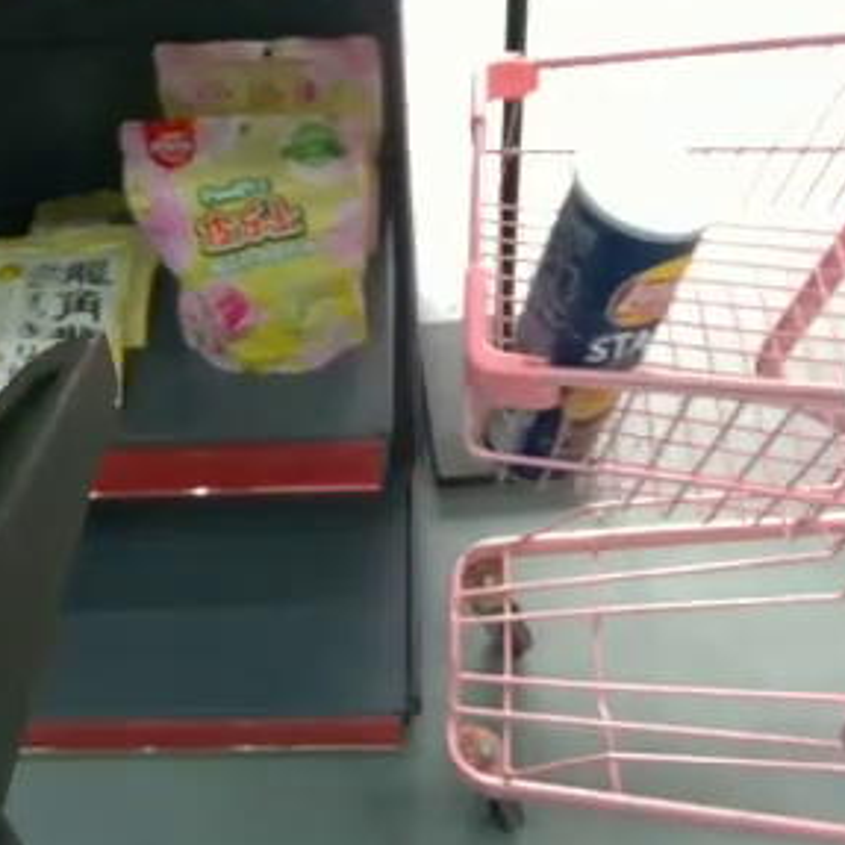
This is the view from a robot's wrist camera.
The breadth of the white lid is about fifty-five millimetres.
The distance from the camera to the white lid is four hundred twenty-five millimetres.
